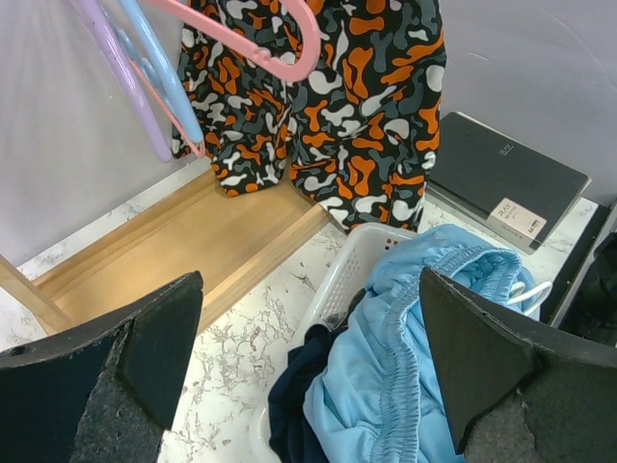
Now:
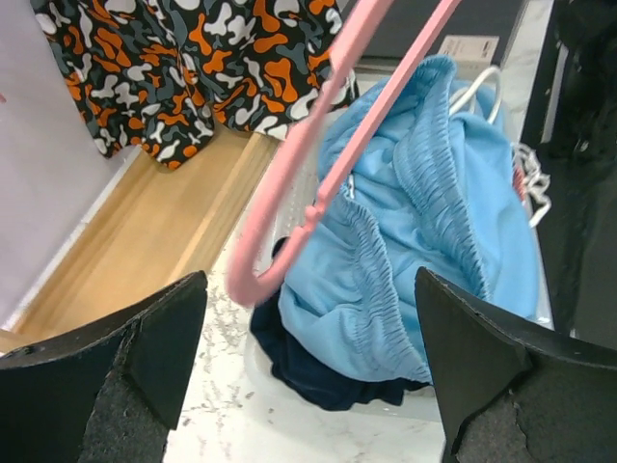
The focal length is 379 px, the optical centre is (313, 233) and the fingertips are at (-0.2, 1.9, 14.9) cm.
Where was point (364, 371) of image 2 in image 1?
out of view
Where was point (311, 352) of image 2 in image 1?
[328, 457]
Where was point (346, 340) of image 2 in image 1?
[360, 458]
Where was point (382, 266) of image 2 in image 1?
[412, 411]
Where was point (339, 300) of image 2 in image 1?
[362, 417]
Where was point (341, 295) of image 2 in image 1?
[366, 413]
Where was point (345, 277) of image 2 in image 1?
[373, 398]
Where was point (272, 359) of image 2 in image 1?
[272, 431]
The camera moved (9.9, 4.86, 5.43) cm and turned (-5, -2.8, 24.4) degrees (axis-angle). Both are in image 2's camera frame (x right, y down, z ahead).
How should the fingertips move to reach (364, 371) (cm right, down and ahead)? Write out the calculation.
Match in image 1: out of view, so can't triangulate
Depth ≈ 26.4 cm
Right of the camera = (x - centre x) * depth / focal length = (364 - 313) * 26.4 / 379 = 3.6 cm
Down from the camera = (y - centre y) * depth / focal length = (371 - 233) * 26.4 / 379 = 9.6 cm
Offset = (right, down, depth) - fingertips = (3.6, 9.6, 26.4) - (-0.2, 1.9, 14.9) = (3.8, 7.7, 11.5) cm
Would closing now pinch that exact spot? no
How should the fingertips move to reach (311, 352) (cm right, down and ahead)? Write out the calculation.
Match in image 1: (328, 457)
Lens distortion: small
Without the rotation = (328, 457) rotated by (5, 2.8, -24.4) degrees = (426, 388)
Disparity in x = 426 - 311 = 115 px
Pixels from centre = 426 - 313 = 113 px
Depth = (focal length * move right - pixels from centre * move ahead) / disparity = (379 * 9.9 - 113 * 5.43) / 115 = (3752.1 - 613.59) / 115 = 3138.51 / 115 = 27.3 cm
Right of the camera = (x - centre x) * depth / focal length = (311 - 313) * 27.3 / 379 = -0.1 cm
Down from the camera = (y - centre y) * depth / focal length = (352 - 233) * 27.3 / 379 = 8.6 cm
Offset = (right, down, depth) - fingertips = (-0.1, 8.6, 27.3) - (-0.2, 1.9, 14.9) = (0.1, 6.7, 12.4) cm
Would closing now pinch that exact spot? no
